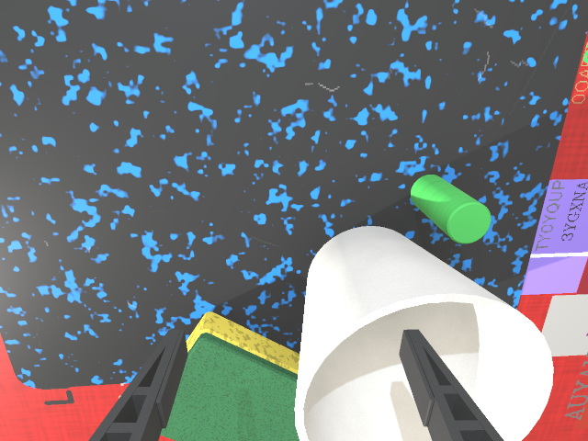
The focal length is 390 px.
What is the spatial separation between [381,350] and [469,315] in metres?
0.054

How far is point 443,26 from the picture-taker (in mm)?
168

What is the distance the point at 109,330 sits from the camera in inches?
8.41

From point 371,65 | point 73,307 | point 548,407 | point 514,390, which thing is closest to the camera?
point 514,390

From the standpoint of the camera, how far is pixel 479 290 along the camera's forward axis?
126 millimetres

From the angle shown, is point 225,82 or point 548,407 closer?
point 225,82

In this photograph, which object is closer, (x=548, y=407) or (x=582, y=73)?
(x=582, y=73)

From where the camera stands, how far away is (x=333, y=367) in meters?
0.187

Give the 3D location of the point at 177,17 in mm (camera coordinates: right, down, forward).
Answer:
(-48, -84, 159)

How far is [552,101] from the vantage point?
0.605 feet

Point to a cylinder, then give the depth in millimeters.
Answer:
(451,209), 157 millimeters

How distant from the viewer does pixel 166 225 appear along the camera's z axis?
193 mm

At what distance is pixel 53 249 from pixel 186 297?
0.070 meters

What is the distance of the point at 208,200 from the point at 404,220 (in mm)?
102

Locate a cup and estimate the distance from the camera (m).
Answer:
(369,359), 0.202 m

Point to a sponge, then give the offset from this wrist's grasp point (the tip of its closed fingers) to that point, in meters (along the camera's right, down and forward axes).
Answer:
[234,387], offset (-0.031, 0.052, 0.089)

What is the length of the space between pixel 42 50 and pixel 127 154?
52 mm

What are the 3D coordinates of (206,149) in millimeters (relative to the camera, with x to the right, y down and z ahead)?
(-41, -33, 180)

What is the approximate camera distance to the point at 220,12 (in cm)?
16.0

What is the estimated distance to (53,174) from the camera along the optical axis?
7.06 inches
